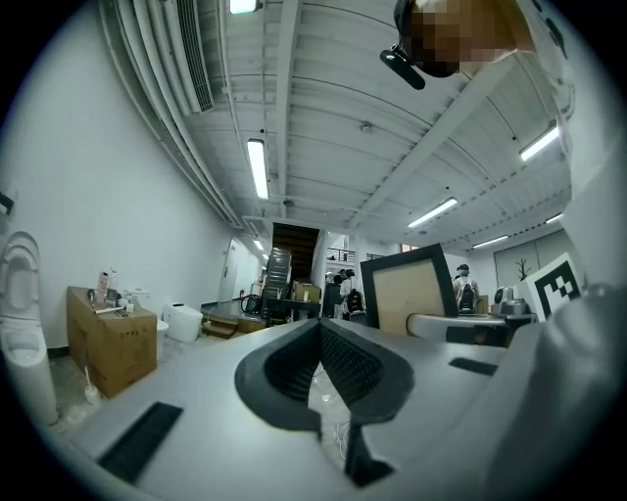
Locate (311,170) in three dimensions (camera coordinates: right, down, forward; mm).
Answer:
(-91, -1208, 2146)

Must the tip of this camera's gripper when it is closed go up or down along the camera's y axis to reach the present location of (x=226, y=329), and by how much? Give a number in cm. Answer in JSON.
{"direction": "down", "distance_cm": 146.3}

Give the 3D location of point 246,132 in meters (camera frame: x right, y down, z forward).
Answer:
(-0.896, -1.476, 1.495)

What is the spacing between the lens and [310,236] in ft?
13.584

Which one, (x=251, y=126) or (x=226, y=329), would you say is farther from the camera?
(x=226, y=329)

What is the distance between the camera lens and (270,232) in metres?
4.284

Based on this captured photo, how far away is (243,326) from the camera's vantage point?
262.3 cm

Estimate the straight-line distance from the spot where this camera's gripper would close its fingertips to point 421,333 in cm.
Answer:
10.6

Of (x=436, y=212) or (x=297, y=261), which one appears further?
(x=297, y=261)

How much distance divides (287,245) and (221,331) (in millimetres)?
2772

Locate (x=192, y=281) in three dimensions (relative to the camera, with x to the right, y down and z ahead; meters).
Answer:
(-2.434, 0.652, 2.364)

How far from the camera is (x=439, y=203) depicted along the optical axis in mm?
2383

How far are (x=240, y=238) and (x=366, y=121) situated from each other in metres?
4.795

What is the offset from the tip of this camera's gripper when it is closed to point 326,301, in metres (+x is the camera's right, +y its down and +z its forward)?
(0.220, 1.195, 3.197)

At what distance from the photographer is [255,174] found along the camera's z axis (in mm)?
1818

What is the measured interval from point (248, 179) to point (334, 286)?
295.3 cm

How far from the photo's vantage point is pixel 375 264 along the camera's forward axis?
0.626 ft

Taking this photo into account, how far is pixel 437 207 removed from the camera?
83.07 inches

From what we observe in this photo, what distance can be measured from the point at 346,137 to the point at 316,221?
93.69 inches

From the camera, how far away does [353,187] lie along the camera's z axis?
7.980 feet

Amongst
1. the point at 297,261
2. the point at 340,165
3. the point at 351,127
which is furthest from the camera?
the point at 297,261

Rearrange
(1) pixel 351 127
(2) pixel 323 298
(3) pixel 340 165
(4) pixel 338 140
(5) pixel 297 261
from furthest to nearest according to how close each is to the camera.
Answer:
(5) pixel 297 261
(2) pixel 323 298
(3) pixel 340 165
(4) pixel 338 140
(1) pixel 351 127

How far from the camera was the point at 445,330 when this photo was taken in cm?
10.2

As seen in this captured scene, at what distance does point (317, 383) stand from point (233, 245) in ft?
13.894

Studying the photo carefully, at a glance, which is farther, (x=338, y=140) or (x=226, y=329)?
(x=226, y=329)

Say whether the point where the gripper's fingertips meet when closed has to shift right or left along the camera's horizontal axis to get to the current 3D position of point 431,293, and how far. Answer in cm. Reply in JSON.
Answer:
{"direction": "right", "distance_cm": 12.4}

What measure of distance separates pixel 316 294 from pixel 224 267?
277.2 centimetres
